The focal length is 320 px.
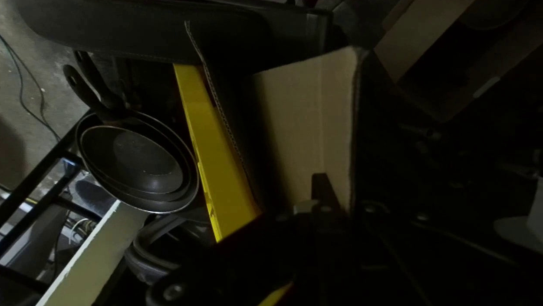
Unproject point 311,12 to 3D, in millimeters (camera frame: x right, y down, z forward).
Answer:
(49, -173, 392)

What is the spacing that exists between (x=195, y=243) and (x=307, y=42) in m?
1.633

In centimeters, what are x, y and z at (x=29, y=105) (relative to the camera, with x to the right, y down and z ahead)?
(-105.8, -20.8, 140.7)

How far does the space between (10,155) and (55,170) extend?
9.26 inches

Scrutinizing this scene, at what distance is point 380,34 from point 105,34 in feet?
2.665

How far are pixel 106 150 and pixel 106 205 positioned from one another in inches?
26.29

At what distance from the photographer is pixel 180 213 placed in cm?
89.7

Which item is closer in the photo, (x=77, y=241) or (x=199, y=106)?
(x=199, y=106)

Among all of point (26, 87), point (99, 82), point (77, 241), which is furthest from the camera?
point (77, 241)

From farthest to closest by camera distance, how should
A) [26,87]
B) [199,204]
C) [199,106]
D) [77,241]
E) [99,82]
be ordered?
[77,241] → [26,87] → [199,204] → [99,82] → [199,106]

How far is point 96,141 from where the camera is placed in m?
0.760

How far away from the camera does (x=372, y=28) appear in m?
0.966

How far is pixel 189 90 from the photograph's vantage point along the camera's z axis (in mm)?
365

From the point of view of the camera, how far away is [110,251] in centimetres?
85.8

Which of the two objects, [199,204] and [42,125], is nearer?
[199,204]

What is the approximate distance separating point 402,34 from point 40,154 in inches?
67.53

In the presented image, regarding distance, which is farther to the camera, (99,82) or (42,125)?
(42,125)

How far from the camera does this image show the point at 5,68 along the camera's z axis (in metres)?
1.297

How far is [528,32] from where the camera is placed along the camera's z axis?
65.1cm

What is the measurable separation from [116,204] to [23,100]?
2.715ft

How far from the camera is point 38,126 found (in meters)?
1.481

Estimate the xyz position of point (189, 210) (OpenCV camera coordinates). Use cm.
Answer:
(-22.9, 16.0, 88.5)

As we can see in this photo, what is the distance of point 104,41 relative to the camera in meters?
0.405
